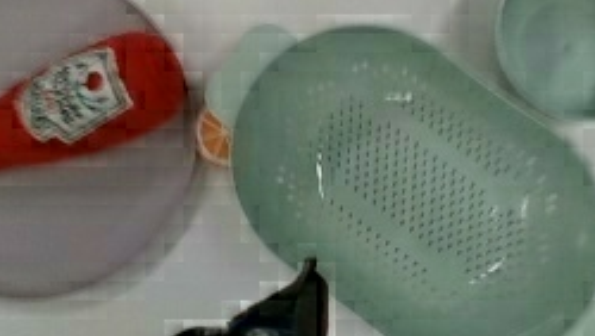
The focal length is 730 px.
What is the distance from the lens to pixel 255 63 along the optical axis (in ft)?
1.715

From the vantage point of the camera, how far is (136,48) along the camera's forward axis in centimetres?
48.8

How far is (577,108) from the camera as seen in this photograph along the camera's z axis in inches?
20.43

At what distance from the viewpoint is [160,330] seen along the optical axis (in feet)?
1.817

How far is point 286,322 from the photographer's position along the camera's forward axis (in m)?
0.128

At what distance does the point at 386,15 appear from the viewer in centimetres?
54.5

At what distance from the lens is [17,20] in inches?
21.62

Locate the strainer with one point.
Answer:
[424,191]

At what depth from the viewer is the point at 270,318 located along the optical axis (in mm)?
130
